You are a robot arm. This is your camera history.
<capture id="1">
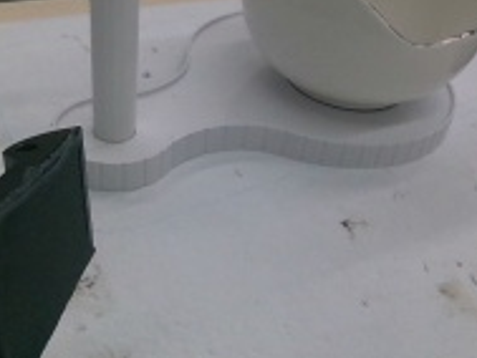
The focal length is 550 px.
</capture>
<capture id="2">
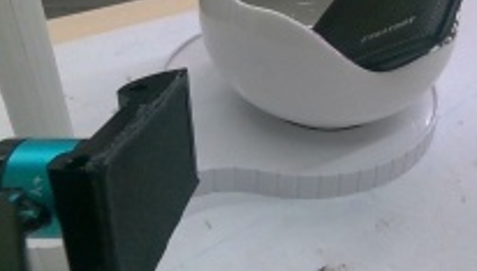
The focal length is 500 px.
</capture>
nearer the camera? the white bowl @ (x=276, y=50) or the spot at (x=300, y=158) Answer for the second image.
the white bowl @ (x=276, y=50)
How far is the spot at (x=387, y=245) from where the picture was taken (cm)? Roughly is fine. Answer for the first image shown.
25 cm
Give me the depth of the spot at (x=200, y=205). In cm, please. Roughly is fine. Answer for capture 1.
25 cm
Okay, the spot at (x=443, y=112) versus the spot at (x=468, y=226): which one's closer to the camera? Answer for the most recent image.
the spot at (x=468, y=226)
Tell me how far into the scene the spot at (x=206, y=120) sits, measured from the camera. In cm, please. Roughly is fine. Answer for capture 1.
28 cm
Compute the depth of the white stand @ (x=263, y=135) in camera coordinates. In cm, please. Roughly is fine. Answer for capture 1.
28 cm
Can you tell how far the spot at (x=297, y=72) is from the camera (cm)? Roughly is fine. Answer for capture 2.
22 cm
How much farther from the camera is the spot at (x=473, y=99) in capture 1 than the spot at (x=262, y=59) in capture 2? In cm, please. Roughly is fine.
14 cm
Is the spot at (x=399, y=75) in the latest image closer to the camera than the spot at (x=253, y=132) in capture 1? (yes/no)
yes
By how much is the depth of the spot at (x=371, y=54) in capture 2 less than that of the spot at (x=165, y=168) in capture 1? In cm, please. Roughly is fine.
5 cm
